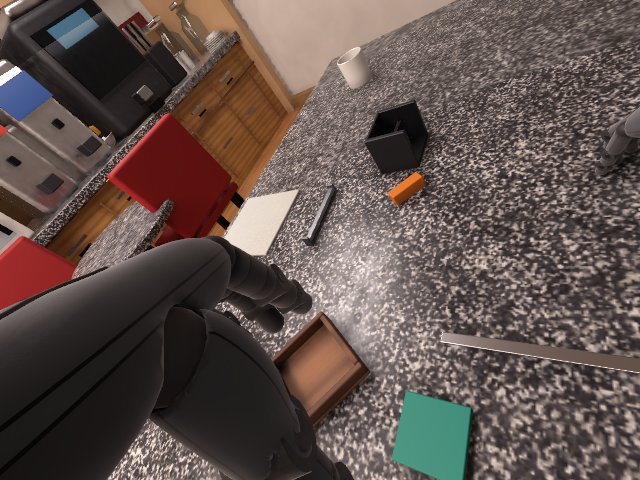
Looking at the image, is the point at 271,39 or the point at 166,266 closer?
the point at 166,266

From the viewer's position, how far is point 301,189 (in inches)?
35.39

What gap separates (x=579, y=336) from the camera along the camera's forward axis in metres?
0.366

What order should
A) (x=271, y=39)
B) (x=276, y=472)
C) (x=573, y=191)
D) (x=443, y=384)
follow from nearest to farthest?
(x=276, y=472) < (x=443, y=384) < (x=573, y=191) < (x=271, y=39)

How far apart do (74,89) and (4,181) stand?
727 millimetres

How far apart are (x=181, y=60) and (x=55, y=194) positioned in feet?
5.138

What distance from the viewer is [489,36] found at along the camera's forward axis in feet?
2.835

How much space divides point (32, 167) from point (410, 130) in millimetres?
2255

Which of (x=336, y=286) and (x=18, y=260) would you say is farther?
(x=18, y=260)

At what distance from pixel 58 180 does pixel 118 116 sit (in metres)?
0.635

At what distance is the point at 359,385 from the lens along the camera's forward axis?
46.8 centimetres

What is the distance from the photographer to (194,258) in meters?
0.104

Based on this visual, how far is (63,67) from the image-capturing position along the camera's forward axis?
6.669ft

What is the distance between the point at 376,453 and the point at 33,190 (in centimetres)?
239.7

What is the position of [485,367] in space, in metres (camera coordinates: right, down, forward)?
(0.203, 0.156, 0.397)

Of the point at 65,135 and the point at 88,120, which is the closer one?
the point at 65,135

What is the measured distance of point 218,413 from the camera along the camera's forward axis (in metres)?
0.079

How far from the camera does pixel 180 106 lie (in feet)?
8.598

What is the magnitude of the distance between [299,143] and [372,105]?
0.878 feet

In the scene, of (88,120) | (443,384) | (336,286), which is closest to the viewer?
(443,384)

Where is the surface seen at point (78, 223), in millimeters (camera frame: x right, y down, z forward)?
(-1532, -105, 2054)

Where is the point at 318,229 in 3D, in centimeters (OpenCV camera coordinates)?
(-0.3, -2.4, 73.3)

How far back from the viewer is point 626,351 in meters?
0.337
